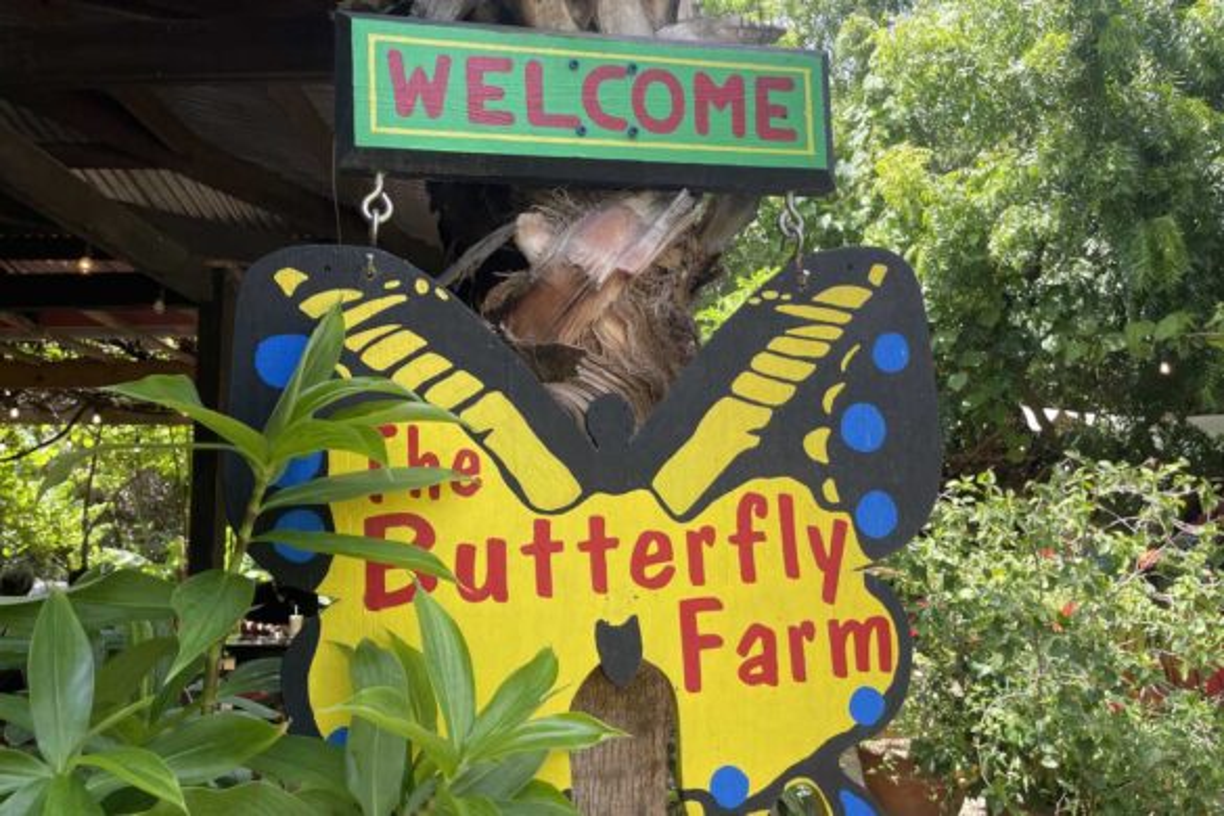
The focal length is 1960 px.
[request] The welcome sign at x=580, y=107 — depth?
a: 3.25 meters
b: 2.04 meters
[reply] b: 2.04 meters
[request] Quick one: depth of the spot at pixel x=748, y=637?
a: 2.00 meters
b: 0.98 meters
[reply] a: 2.00 meters
[request] Please give distance of the spot at pixel x=601, y=147 from the welcome sign at x=580, y=107.
a: 0.01 meters
b: 0.02 meters
c: 0.05 meters
[reply] c: 0.05 meters
[request] I'd like the distance from the camera to the spot at pixel x=601, y=147.
a: 2.04 meters
b: 1.24 meters
[reply] a: 2.04 meters
